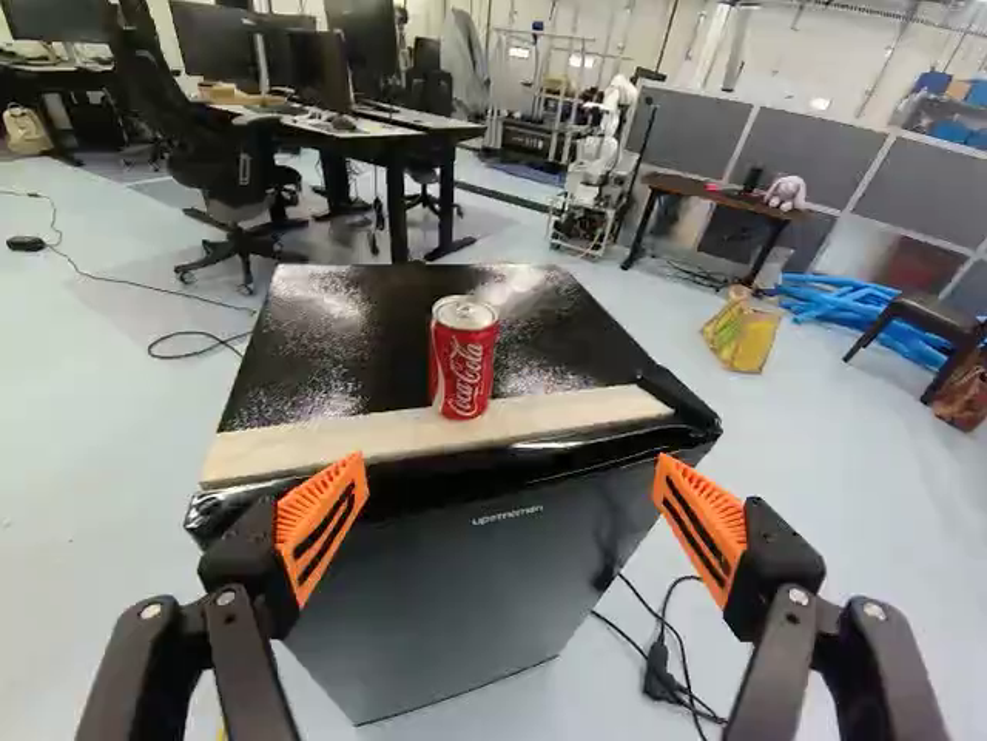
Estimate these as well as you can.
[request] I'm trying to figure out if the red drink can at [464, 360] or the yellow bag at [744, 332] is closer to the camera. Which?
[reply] the red drink can
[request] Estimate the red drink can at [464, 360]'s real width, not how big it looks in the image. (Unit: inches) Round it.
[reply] 2 inches
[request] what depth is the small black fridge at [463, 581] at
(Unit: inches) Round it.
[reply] 17 inches
